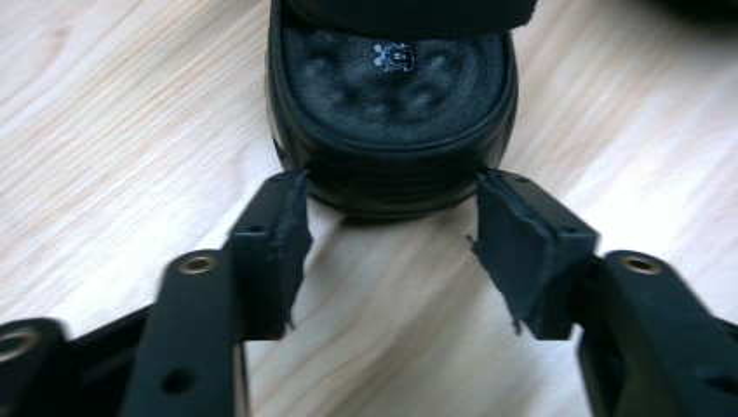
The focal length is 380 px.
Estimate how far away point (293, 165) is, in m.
0.102
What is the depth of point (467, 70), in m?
0.093
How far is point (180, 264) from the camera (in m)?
0.070
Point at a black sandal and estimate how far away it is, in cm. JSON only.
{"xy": [392, 73], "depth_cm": 9.3}
